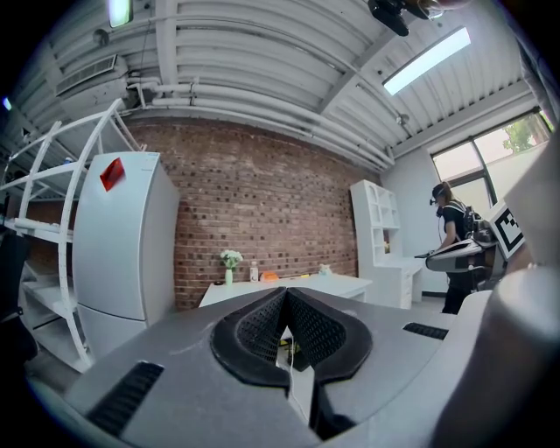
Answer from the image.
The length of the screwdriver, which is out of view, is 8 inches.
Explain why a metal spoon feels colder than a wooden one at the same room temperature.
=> Metal conducts heat away from your hand faster than wood does.
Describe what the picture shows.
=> A wide-angle view past a black gripper shows a room with a brick wall, a white refrigerator, white tables and shelves, and a person wearing a headset on the right.
Tell me the distance from the viewpoint to the desk near 336,284. Roughly is fine.
=> 0.9m
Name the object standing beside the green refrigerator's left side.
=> The refrigerator is white, not green, and a white metal rack stands to its left.
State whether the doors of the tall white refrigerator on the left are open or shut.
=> They are shut.
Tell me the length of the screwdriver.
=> The screwdriver is 8 inches long.
